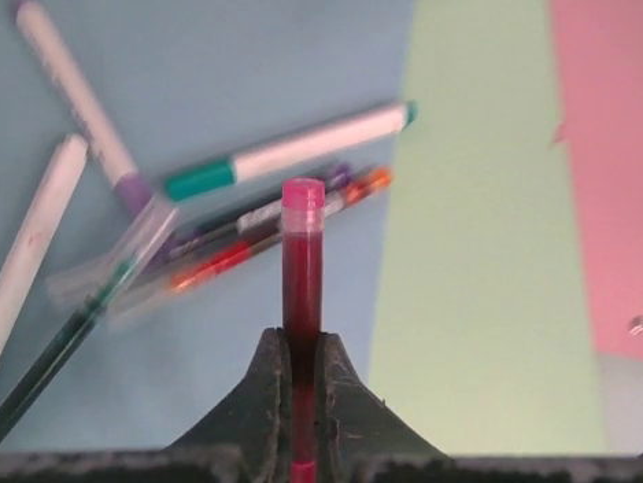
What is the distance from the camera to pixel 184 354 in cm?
24.9

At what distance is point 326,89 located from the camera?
291 millimetres

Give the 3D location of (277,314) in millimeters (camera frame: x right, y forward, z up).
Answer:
(-20, 262, -33)

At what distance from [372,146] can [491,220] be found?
2.80 inches

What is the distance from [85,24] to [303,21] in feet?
0.333

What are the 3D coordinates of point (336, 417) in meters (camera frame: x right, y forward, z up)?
(0.002, 0.089, -0.027)

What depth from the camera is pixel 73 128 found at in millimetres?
260

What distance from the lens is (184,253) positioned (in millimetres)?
252

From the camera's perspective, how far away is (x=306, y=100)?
0.287 m

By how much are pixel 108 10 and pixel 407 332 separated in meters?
0.203

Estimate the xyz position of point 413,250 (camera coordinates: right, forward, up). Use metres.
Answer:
(0.044, 0.284, -0.005)

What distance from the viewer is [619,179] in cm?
32.9

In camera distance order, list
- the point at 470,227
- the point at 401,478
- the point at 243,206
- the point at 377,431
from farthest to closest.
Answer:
the point at 470,227
the point at 243,206
the point at 377,431
the point at 401,478

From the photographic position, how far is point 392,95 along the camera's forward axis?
0.299m

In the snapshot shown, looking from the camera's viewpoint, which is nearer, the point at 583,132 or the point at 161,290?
the point at 161,290

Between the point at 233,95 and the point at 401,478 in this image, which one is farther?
the point at 233,95

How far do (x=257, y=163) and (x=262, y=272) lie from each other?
1.90 inches

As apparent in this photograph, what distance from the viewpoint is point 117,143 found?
0.255 metres

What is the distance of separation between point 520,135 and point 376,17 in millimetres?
96

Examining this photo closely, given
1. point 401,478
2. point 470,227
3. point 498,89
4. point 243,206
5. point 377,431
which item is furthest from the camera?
point 498,89

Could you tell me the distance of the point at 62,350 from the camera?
22.7cm

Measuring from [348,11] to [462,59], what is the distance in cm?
6.4

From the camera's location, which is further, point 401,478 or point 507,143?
point 507,143
